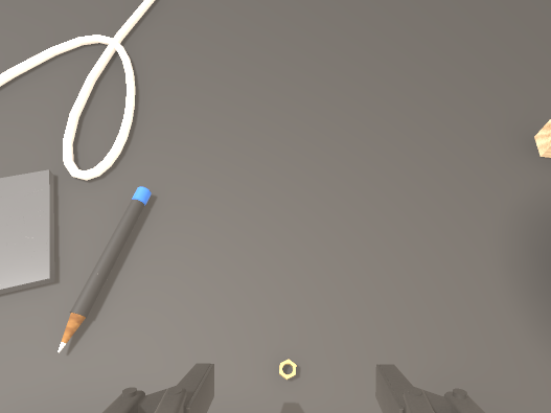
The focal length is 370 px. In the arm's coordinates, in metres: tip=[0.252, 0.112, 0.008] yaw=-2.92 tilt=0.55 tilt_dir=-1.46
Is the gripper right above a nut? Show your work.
Nut: at (288, 375)
Where the gripper would land: (287, 394)
Error right in the image ≈ 0.000 m
Error up in the image ≈ 0.010 m
Image right, in the arm's axes = (cos(yaw), sin(yaw)) = (cos(-2.92), sin(-2.92)) = (-0.976, -0.220)
Image up, in the arm's axes = (-sin(yaw), cos(yaw)) = (0.220, -0.976)
Move = error right · image right + error up · image up = 0.000 · (-0.976, -0.220) + 0.010 · (0.220, -0.976) = (0.002, -0.010) m
Target = tip + move = (0.252, 0.112) + (0.002, -0.010) = (0.254, 0.102) m
Length of the move = √(0.002² + (-0.010)²) = 0.010 m
Lined up (within 0.02 m)? 0.010 < 0.02, so yes
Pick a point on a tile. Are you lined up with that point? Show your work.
Tile: at (8, 234)
Where the gripper would land: (287, 394)
Error right in the image ≈ -0.184 m
Error up in the image ≈ 0.094 m
Image right, in the arm's axes = (cos(yaw), sin(yaw)) = (cos(-2.92), sin(-2.92)) = (-0.976, -0.220)
Image up, in the arm's axes = (-sin(yaw), cos(yaw)) = (0.220, -0.976)
Move = error right · image right + error up · image up = -0.184 · (-0.976, -0.220) + 0.094 · (0.220, -0.976) = (0.200, -0.051) m
Target = tip + move = (0.252, 0.112) + (0.200, -0.051) = (0.452, 0.061) m
Length of the move = √(0.200² + (-0.051)²) = 0.206 m
Lined up (within 0.02 m)? 0.206 ≥ 0.02, so no
